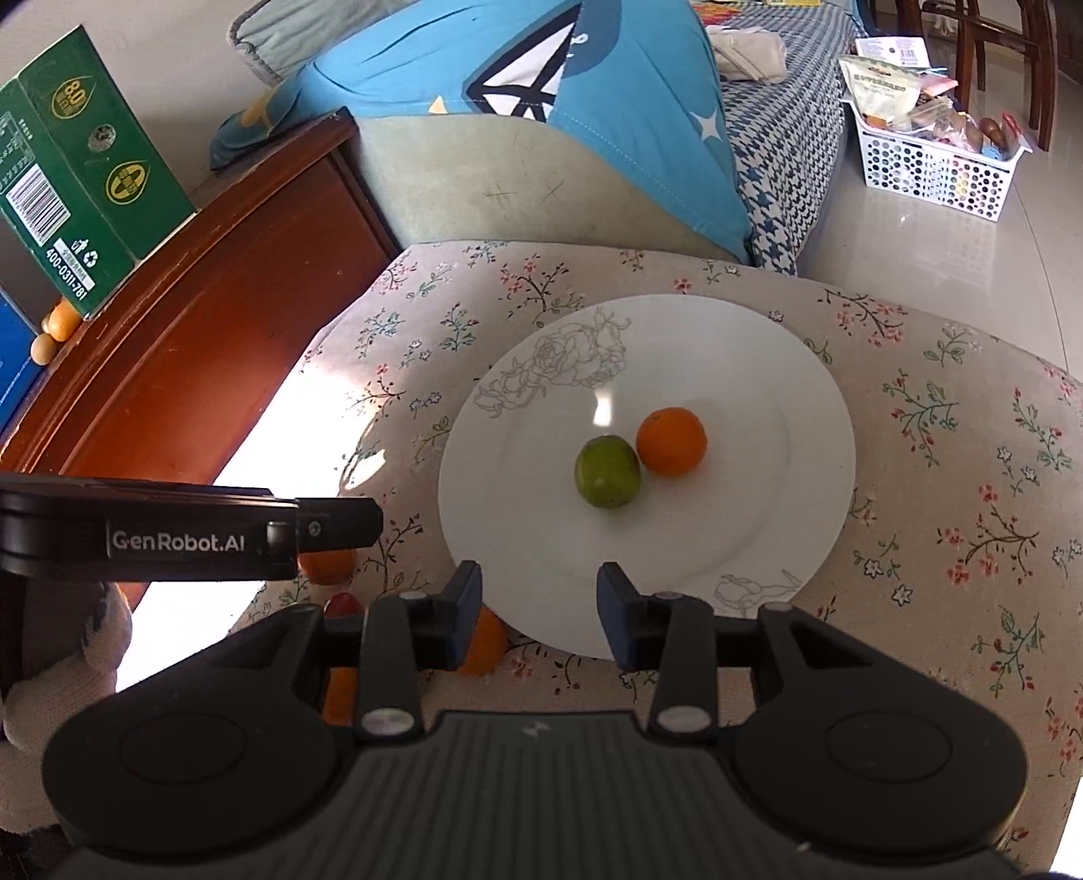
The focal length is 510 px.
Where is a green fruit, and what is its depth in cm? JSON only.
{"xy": [607, 466], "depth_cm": 21.7}
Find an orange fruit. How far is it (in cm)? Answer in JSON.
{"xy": [671, 438], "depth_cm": 21.1}
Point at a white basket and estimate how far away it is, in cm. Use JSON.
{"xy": [900, 163], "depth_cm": 72.0}
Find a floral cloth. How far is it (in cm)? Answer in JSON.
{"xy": [956, 554], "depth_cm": 16.2}
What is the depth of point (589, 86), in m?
0.240
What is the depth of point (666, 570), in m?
0.207
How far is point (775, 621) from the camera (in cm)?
7.8
